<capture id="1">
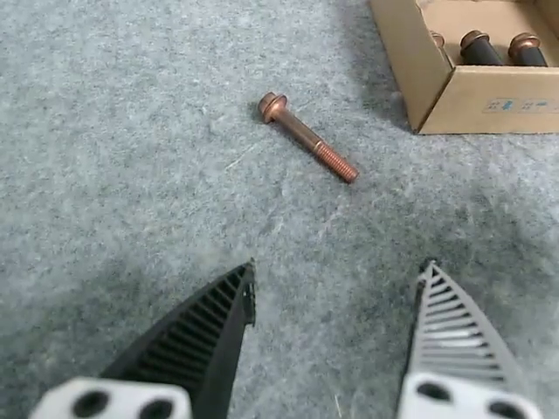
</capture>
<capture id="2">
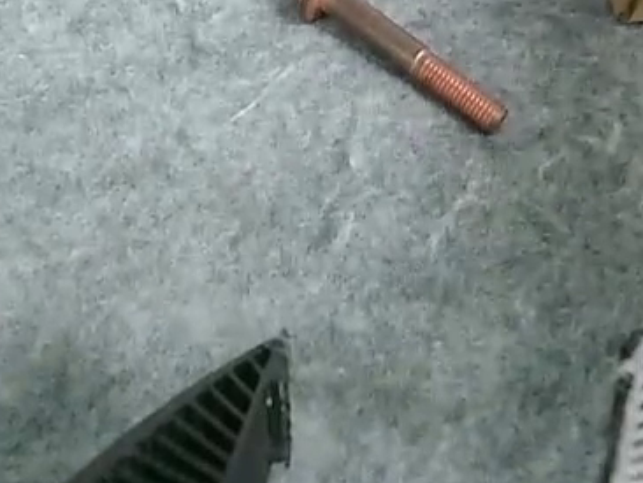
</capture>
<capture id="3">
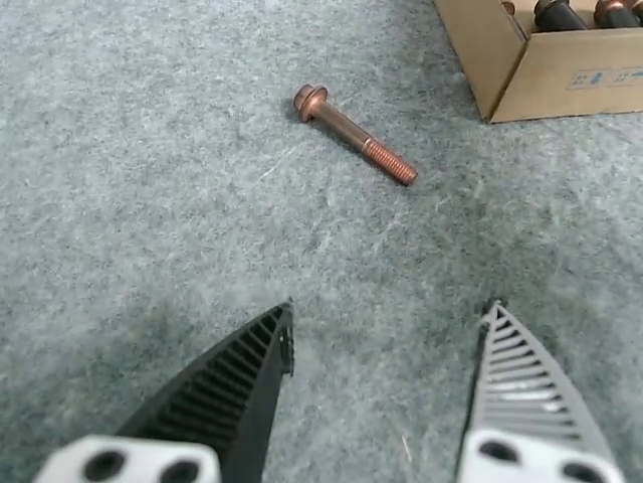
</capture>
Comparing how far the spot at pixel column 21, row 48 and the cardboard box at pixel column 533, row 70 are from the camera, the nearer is the cardboard box at pixel column 533, row 70.
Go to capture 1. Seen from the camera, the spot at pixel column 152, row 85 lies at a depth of 0.264 m.
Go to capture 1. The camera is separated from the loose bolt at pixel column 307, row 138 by 0.240 m.
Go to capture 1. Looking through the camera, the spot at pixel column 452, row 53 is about 0.302 m away.
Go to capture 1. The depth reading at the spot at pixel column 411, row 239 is 0.217 m.
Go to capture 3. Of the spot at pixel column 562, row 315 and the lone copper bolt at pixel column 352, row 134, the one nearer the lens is the spot at pixel column 562, row 315.
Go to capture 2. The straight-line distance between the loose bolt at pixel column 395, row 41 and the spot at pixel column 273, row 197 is 0.061 m.
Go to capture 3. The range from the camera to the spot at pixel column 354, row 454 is 0.165 m.
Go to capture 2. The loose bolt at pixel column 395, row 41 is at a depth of 0.231 m.
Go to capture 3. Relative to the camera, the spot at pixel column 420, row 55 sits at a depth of 0.276 m.
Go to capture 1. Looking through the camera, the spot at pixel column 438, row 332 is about 0.093 m away.
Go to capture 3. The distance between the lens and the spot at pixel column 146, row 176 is 0.227 m.
